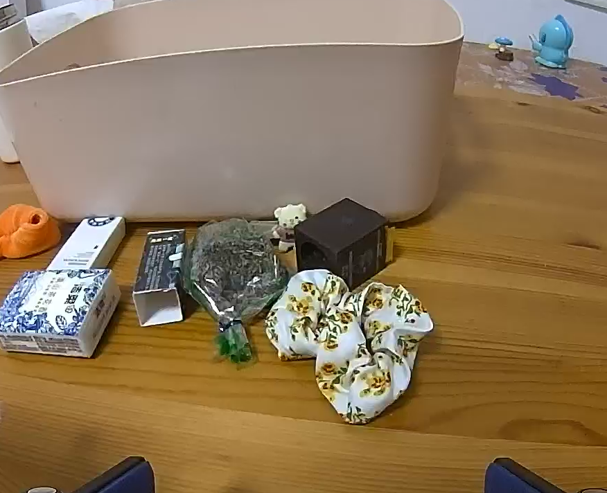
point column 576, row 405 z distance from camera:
8.1 inches
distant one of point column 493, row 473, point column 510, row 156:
point column 510, row 156
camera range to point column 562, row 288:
10.5 inches
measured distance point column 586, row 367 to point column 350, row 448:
4.9 inches
